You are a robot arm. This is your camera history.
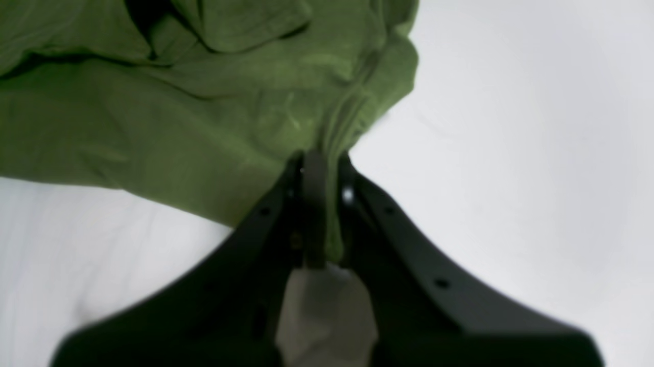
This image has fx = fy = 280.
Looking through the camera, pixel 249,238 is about 7.3 cm away.
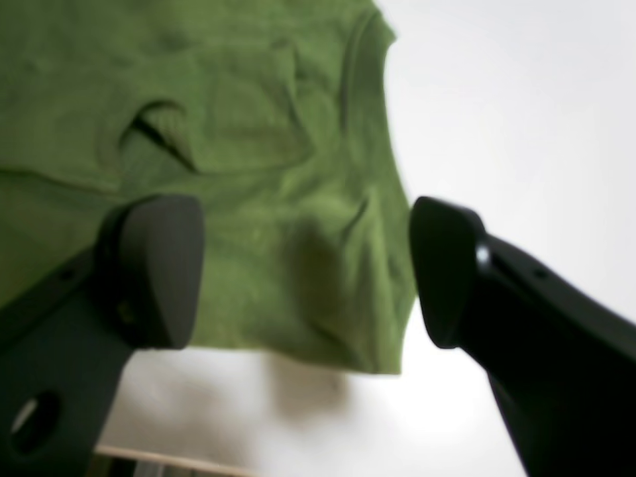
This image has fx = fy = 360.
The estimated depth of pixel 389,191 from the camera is 22.5 cm.
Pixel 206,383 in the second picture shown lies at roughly 19.6 cm from the camera.
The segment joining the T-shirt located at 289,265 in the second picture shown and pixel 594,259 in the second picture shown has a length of 19.9 cm.
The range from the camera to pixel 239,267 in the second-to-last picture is 6.3 cm.
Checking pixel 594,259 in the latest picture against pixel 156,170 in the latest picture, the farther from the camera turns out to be pixel 594,259 in the latest picture.
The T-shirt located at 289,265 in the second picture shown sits 20.7 cm from the camera.
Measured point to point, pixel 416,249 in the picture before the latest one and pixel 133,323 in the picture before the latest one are 5.9 cm apart.
